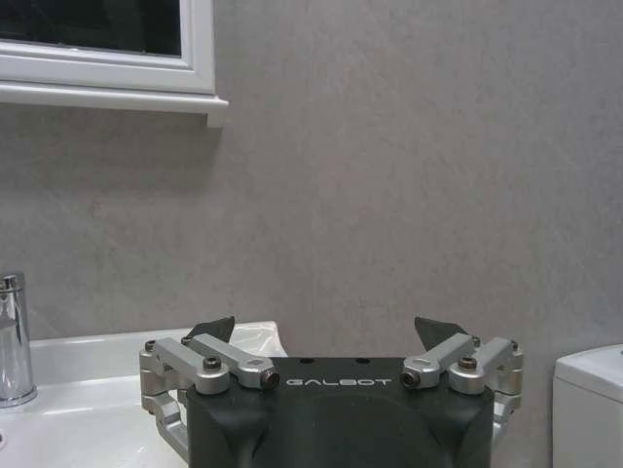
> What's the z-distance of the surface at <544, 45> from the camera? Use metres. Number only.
0.883
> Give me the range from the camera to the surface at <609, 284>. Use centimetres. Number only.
95.0
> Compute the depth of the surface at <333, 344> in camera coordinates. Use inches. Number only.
29.8
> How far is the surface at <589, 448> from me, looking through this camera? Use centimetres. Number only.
81.4
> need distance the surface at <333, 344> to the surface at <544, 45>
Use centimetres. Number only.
84.7
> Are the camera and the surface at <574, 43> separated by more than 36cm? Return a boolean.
true
